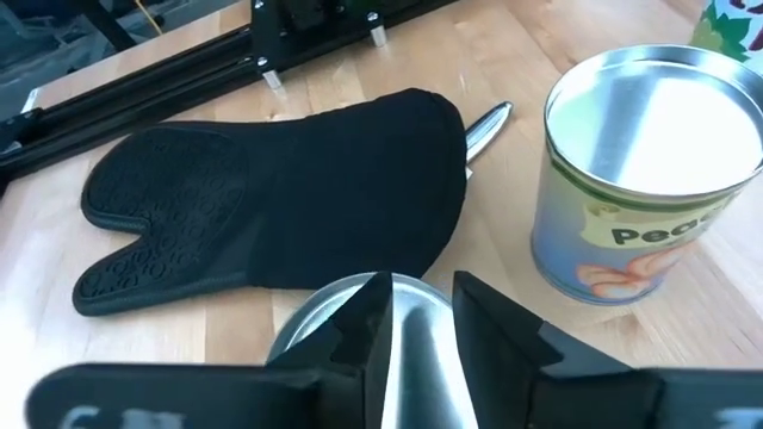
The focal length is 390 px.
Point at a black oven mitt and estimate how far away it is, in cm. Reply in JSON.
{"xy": [290, 204], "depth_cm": 25.1}
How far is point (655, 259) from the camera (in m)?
0.147
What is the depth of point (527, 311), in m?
0.079
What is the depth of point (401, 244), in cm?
20.0
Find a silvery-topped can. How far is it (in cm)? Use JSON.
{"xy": [652, 159], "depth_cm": 12.3}
